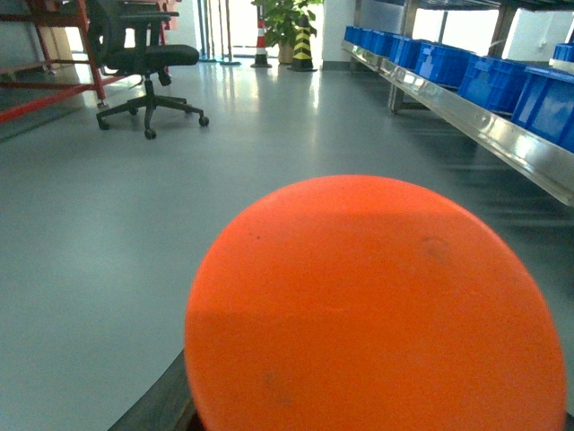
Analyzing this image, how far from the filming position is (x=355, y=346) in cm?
6.4

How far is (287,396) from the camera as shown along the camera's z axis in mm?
61

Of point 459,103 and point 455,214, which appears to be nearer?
point 455,214

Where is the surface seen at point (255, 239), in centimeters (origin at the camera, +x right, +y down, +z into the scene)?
(-0.8, 0.3, 7.7)

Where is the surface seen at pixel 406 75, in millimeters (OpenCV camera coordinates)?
(610, -796, 1940)

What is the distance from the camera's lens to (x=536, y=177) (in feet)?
3.073

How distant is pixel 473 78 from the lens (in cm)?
138.6

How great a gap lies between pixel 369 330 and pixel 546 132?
3.765 ft

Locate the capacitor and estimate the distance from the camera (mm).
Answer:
[377, 306], 67 mm

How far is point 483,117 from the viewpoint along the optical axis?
1193mm

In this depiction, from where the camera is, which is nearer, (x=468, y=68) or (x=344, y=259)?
(x=344, y=259)

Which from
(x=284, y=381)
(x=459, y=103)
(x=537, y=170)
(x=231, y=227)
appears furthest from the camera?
(x=459, y=103)

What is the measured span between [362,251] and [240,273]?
0.025m

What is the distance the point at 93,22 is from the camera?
190.7 centimetres

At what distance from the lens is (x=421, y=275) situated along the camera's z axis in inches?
2.78

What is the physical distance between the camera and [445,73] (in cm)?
161.9

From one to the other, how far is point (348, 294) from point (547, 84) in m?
1.192
